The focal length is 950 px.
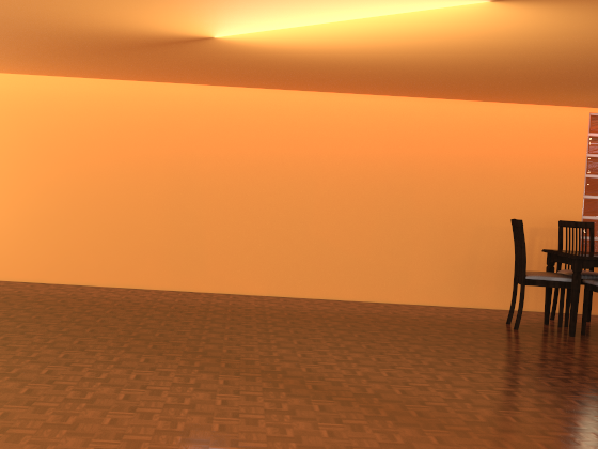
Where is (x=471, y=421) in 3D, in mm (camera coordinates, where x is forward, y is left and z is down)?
(4028, -724, 829)

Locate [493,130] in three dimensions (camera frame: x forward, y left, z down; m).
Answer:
(8.13, -1.65, -0.79)

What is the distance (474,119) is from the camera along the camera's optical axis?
8.12 meters

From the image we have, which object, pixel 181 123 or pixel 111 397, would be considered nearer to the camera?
pixel 111 397

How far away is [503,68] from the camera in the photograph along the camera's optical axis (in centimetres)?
572

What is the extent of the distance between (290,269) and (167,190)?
4.10ft

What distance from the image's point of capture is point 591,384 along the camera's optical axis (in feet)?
16.6

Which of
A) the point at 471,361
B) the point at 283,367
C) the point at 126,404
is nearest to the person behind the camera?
the point at 126,404

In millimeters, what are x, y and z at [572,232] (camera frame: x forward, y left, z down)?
(7712, -2187, 64)

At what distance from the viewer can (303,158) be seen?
8.05 m

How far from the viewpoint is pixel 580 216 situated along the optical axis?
8.21 meters

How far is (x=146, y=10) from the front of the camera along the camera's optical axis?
434 centimetres

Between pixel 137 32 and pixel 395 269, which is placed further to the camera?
pixel 395 269

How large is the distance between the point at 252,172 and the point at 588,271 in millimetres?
2993

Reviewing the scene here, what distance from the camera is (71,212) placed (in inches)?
313

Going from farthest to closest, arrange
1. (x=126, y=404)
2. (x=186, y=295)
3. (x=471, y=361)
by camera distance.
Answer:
(x=186, y=295)
(x=471, y=361)
(x=126, y=404)

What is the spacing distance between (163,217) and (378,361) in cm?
325

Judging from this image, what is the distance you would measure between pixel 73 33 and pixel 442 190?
3.92m

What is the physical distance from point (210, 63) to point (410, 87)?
158cm

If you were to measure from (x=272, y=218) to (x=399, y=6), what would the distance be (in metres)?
4.22

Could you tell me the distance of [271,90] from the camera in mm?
8011

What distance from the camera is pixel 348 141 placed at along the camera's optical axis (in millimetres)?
8068

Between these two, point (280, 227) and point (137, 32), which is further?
point (280, 227)
